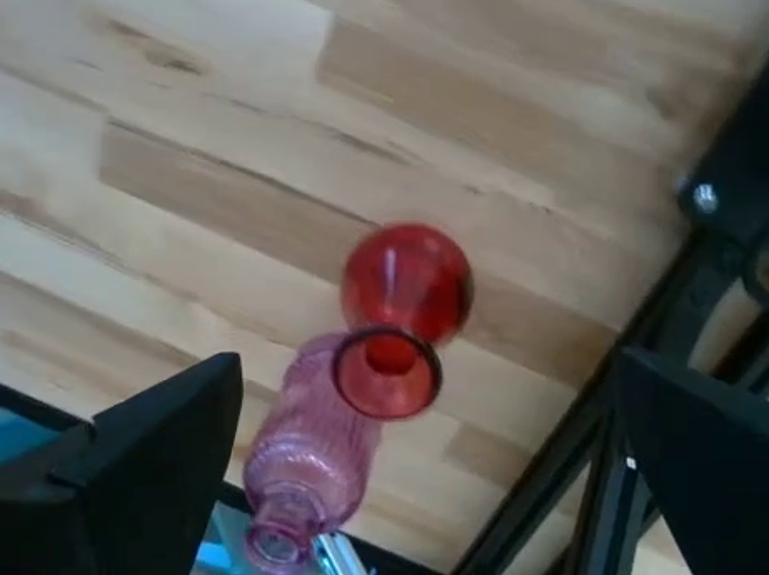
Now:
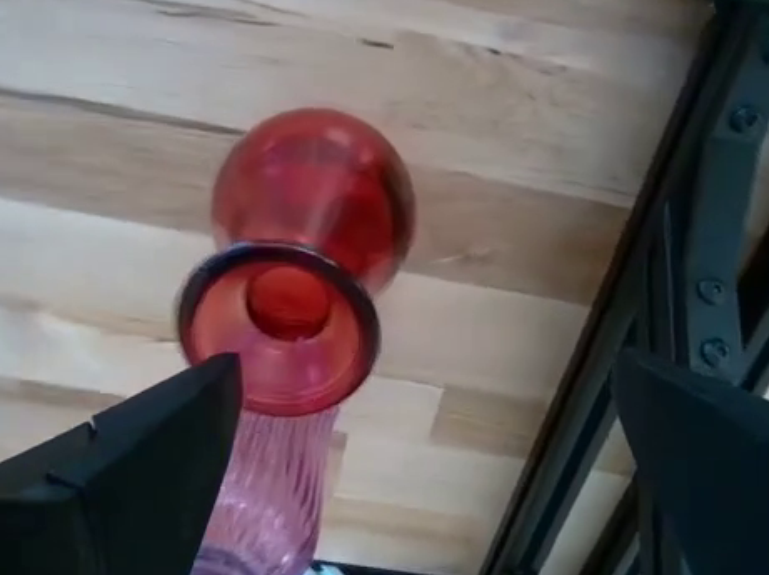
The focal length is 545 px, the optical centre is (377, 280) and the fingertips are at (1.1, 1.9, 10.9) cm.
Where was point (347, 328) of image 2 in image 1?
[423, 377]
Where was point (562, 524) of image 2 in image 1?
[523, 544]
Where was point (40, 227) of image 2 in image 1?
[217, 249]
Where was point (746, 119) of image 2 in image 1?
[701, 300]
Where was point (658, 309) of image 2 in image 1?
[617, 413]
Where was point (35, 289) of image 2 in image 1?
[197, 286]
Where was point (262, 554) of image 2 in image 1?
[329, 498]
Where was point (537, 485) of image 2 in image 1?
[511, 512]
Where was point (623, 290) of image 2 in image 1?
[602, 387]
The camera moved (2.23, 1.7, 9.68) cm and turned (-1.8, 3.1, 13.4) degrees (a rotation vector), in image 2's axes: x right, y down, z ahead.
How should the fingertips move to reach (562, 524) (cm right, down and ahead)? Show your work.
In image 1: (523, 544)
Lens distortion: small
With the camera's turn undone = (523, 544) rotated by (1.8, -3.1, -13.4) degrees = (544, 483)
Disparity in y = 483 − 524 = -41 px
Pixels from centre = 483 − 280 = 203 px
Depth = (focal length × move down − pixels from centre × move ahead) ÷ disparity = (545 × 1.7 − 203 × 9.68) ÷ (-41) = (926.5 − 1965.04) ÷ (-41) = -1038.54 ÷ (-41) = 25.3 cm
Right of the camera = (x − centre x) × depth ÷ focal length = (562 − 377) × 25.3 ÷ 545 = 8.6 cm
Down from the camera = (y − centre y) × depth ÷ focal length = (524 − 280) × 25.3 ÷ 545 = 11.3 cm
From the fingertips = (right, down, depth) − fingertips = (8.6, 11.3, 25.3) − (1.1, 1.9, 10.9) = (7.5, 9.4, 14.4) cm
If I closed now, would that point be between the fingertips? no
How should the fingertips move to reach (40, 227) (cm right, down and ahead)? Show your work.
In image 1: (217, 249)
Lens distortion: small
With the camera's turn undone = (217, 249) rotated by (1.8, -3.1, -13.4) degrees = (180, 273)
Disparity in x = 180 − 40 = 140 px
Pixels from centre = 180 − 377 = -197 px
Depth = (focal length × move right − pixels from centre × move ahead) ÷ disparity = (545 × 2.23 − (-197) × 9.68) ÷ 140 = (1215.35 − (-1906.96)) ÷ 140 = 3122.31 ÷ 140 = 22.3 cm
Right of the camera = (x − centre x) × depth ÷ focal length = (40 − 377) × 22.3 ÷ 545 = -13.8 cm
Down from the camera = (y − centre y) × depth ÷ focal length = (227 − 280) × 22.3 ÷ 545 = -2.2 cm
From the fingertips = (right, down, depth) − fingertips = (-13.8, -2.2, 22.3) − (1.1, 1.9, 10.9) = (-14.9, -4.1, 11.4) cm
If I closed now, would that point be between the fingertips? no
